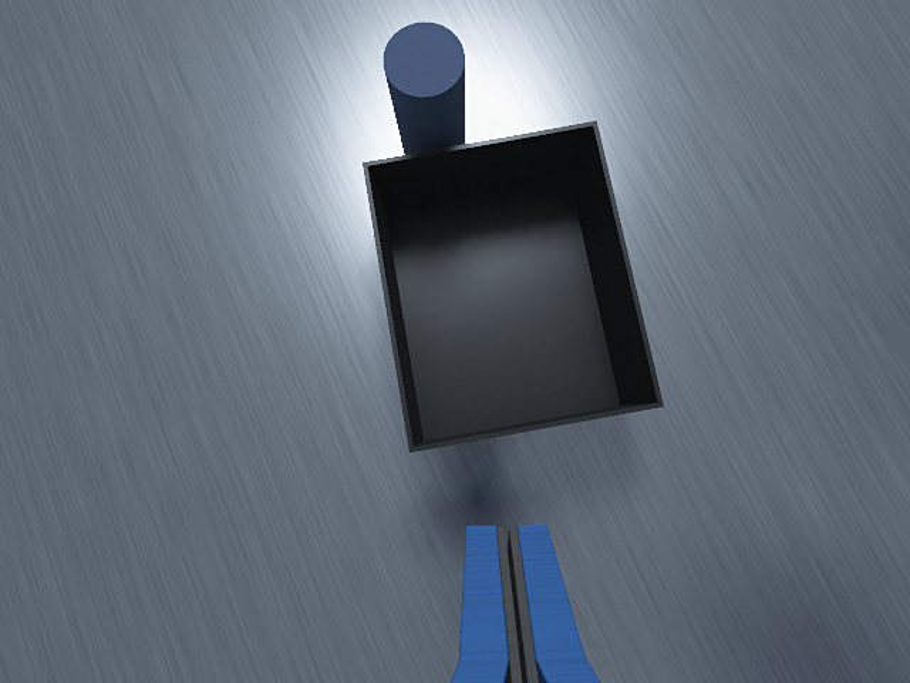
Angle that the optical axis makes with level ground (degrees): 82
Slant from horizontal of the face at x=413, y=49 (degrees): 0
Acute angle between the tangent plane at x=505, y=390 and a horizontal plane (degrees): 0
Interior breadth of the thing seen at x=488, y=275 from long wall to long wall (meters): 0.090
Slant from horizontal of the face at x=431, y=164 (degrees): 90
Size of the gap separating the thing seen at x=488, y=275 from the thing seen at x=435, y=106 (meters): 0.006
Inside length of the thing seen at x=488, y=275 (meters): 0.110
